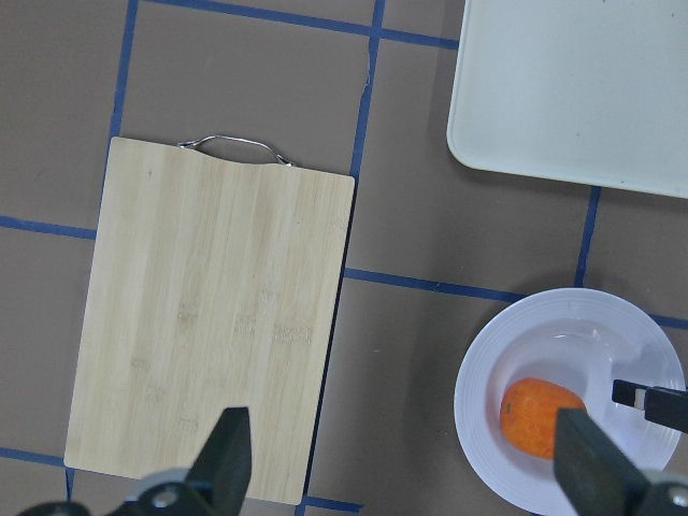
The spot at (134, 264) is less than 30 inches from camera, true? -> yes
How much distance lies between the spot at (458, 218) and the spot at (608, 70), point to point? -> approximately 8.1 inches
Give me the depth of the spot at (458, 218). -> approximately 19.6 inches
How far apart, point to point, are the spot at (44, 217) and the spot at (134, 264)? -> approximately 4.2 inches
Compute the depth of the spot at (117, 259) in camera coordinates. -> approximately 19.4 inches
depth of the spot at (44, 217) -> approximately 19.7 inches
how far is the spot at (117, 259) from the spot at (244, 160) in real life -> approximately 6.2 inches
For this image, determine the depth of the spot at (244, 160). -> approximately 19.5 inches
